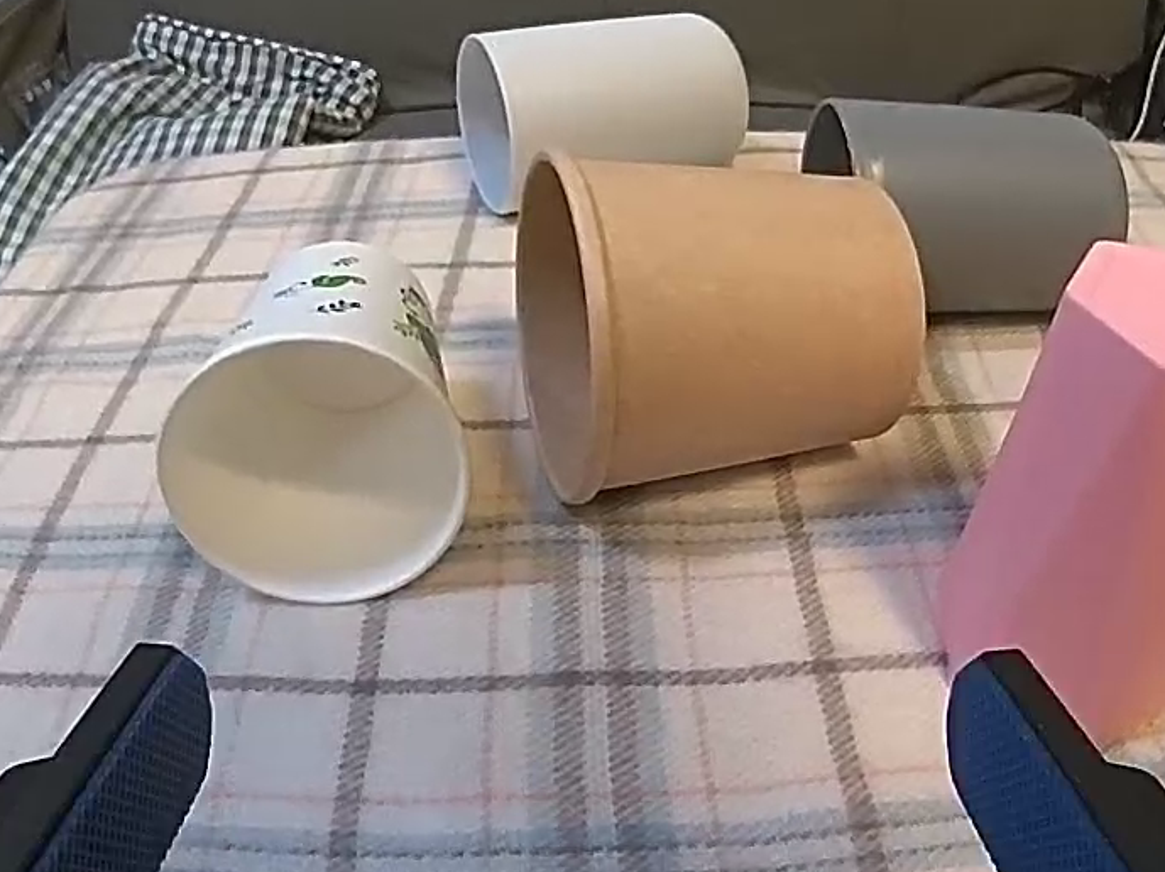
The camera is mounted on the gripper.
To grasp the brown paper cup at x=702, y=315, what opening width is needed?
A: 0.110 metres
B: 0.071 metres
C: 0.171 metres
B
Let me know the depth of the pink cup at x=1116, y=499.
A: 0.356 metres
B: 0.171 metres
B
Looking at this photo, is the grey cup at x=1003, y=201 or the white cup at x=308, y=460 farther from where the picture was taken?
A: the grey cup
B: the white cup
A
